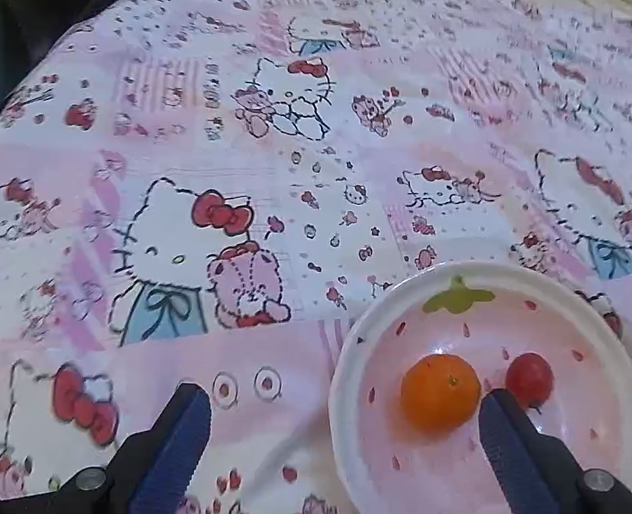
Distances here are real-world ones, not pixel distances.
(1) Length of the straight line joining the point at (x=419, y=449) and the point at (x=222, y=133)?
Solution: 27.5 cm.
(2) From where this photo was taken, how far away is the point at (x=261, y=506)?
Solution: 18.7 cm.
(3) Depth estimate for the point at (x=272, y=140), please.
Solution: 33.9 cm.
